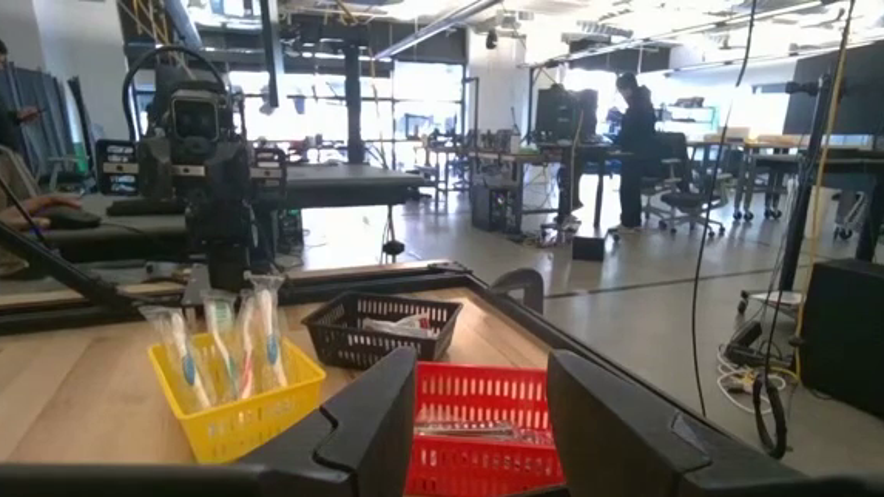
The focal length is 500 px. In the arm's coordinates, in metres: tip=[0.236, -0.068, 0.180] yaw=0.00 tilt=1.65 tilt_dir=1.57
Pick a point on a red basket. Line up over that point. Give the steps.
Red basket: pixel (472, 425)
Spot straight below the gripper: below the picture
Offset right in the picture ≈ 0.016 m
Offset up in the picture ≈ 0.277 m
Picture right, in the arm's axes = (cos(yaw), sin(yaw)) = (cos(0.00), sin(0.00)) = (1.000, 0.000)
Picture up, in the arm's axes = (-sin(yaw), cos(yaw)) = (0.000, 1.000)
Move = offset right × picture right + offset up × picture up = 0.016 × (1.000, 0.000) + 0.277 × (0.000, 1.000) = (0.016, 0.277) m
New position = tip + move = (0.236, -0.068) + (0.016, 0.277) = (0.252, 0.209) m
Length of the move = √(0.016² + 0.277²) = 0.277 m
Lined up before the move (within 0.02 m)? 0.277 ≥ 0.02, so no
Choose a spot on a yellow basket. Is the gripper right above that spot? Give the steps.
Yellow basket: pixel (236, 405)
Spot straight below the gripper: below the picture
Offset right in the picture ≈ -0.164 m
Offset up in the picture ≈ 0.232 m
Picture right, in the arm's axes = (cos(yaw), sin(yaw)) = (cos(0.00), sin(0.00)) = (1.000, 0.000)
Picture up, in the arm's axes = (-sin(yaw), cos(yaw)) = (0.000, 1.000)
Move = offset right × picture right + offset up × picture up = -0.164 × (1.000, 0.000) + 0.232 × (0.000, 1.000) = (-0.164, 0.232) m
New position = tip + move = (0.236, -0.068) + (-0.164, 0.232) = (0.072, 0.164) m
Length of the move = √((-0.164)² + 0.232²) = 0.284 m
Lined up (within 0.02 m)? 0.284 ≥ 0.02, so no
